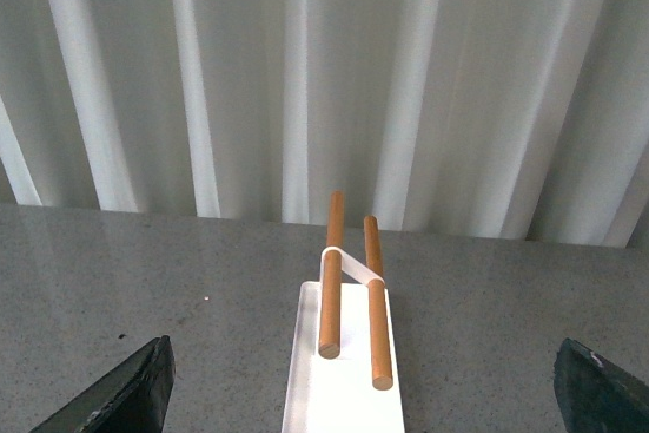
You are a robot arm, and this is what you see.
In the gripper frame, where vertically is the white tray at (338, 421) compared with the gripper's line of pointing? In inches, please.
down 10.4

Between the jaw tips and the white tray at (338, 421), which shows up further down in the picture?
the white tray at (338, 421)

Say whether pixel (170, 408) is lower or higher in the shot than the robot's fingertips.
lower

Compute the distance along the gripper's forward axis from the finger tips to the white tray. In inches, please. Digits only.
8.3

